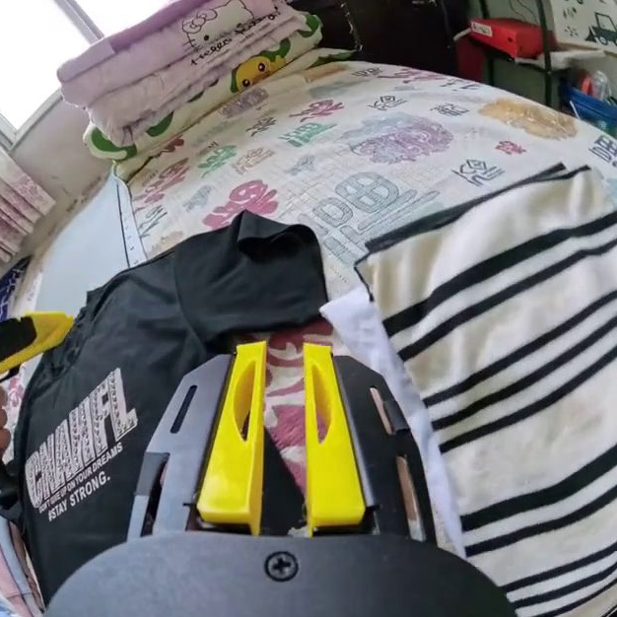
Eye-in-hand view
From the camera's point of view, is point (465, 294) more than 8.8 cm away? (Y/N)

Y

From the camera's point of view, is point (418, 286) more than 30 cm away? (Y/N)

N

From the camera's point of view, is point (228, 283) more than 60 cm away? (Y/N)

N

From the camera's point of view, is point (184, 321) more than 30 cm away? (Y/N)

Y

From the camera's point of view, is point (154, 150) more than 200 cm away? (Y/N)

N

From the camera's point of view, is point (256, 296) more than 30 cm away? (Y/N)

Y

